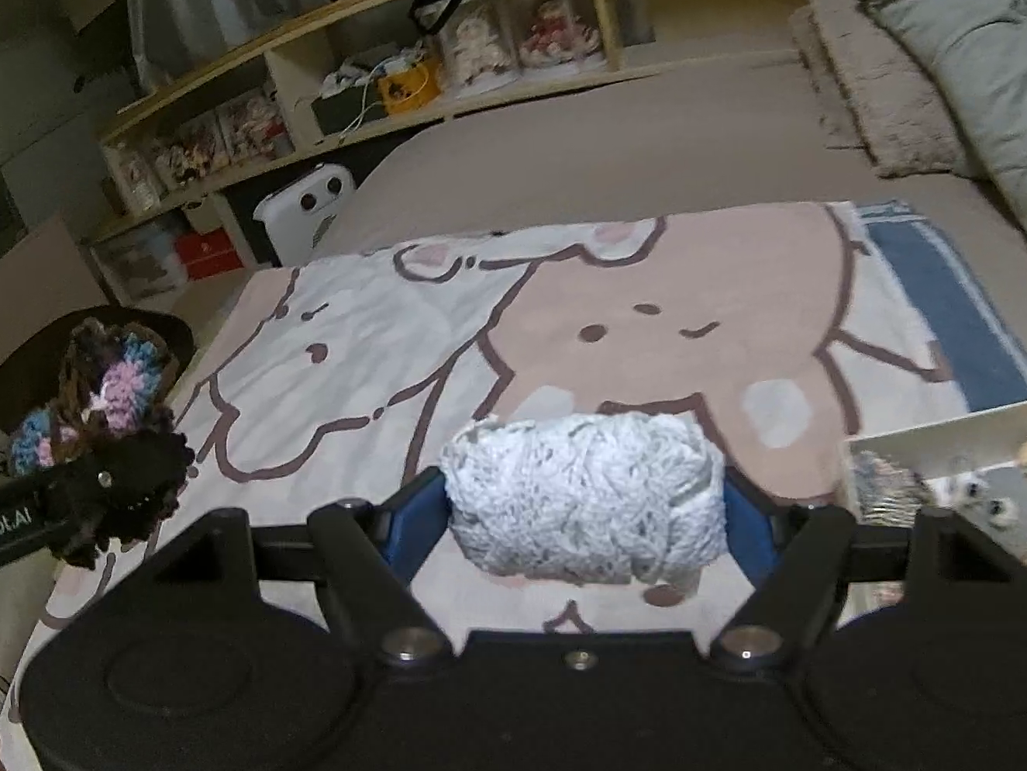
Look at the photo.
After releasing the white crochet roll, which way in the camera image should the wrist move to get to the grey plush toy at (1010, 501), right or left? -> Right.
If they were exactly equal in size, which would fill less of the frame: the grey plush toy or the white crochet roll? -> The grey plush toy.
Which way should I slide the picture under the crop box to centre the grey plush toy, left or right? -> Left.
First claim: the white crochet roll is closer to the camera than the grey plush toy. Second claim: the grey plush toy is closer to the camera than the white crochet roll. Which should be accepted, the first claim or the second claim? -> The first claim.
